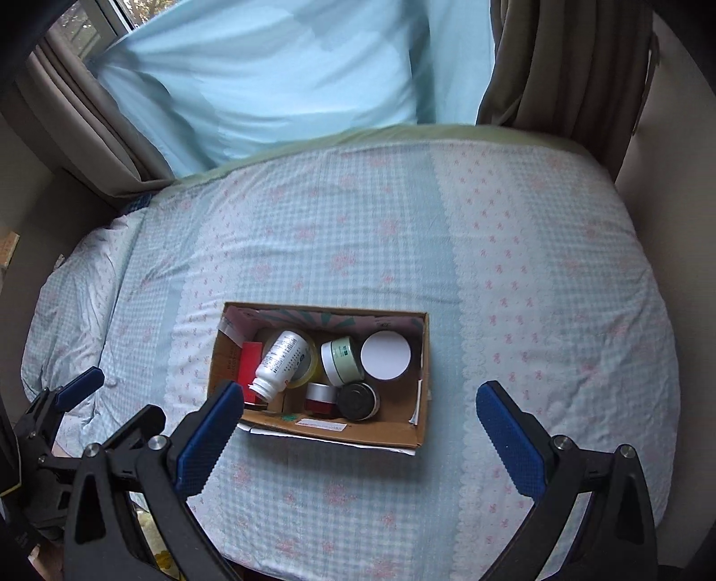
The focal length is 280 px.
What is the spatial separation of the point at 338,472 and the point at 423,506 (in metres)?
0.144

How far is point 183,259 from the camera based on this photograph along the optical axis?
61.4 cm

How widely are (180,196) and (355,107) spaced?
2.211 ft

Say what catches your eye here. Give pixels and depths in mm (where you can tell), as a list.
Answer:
- pale green jar [341, 359]: 373 mm
- red carton [250, 364]
- black-lidded jar [358, 401]: 367 mm
- small red jar [321, 397]: 376 mm
- white-lidded jar [385, 355]: 373 mm
- open cardboard box [420, 420]: 298 mm

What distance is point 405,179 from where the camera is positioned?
0.546m

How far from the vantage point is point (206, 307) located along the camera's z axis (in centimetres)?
54.0

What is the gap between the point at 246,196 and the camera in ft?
2.101

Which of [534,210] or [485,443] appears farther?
[534,210]

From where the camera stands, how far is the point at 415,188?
1.745ft

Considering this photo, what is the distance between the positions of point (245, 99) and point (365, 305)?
874mm

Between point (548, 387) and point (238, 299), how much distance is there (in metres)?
0.596

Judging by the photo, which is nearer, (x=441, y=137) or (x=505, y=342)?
(x=505, y=342)

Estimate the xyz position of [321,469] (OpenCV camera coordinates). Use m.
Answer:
(-0.059, 0.261, 0.379)

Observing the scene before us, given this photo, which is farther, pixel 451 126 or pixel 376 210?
pixel 451 126

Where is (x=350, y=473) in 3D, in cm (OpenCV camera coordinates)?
(-1.2, 26.3, 36.9)

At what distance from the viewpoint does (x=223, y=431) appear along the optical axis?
9.1 cm

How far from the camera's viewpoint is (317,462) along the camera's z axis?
0.383 meters

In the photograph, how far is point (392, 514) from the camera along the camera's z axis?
0.328 meters
